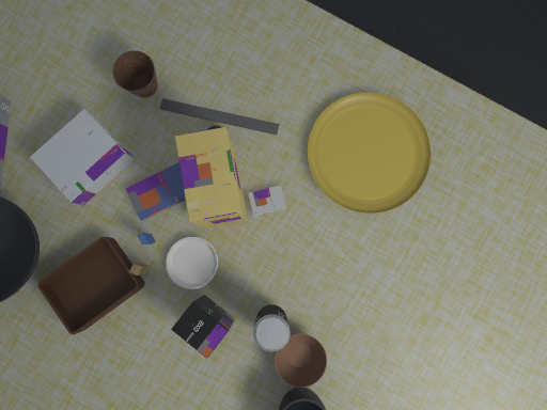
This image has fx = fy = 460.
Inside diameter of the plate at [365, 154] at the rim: 215 mm
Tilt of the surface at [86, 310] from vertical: 90°
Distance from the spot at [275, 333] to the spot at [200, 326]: 110 mm
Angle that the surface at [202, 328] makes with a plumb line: 90°
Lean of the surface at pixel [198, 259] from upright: 90°
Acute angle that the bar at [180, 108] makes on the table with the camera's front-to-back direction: 80°
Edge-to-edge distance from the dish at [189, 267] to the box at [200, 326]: 14 mm
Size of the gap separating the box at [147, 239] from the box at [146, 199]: 28 mm
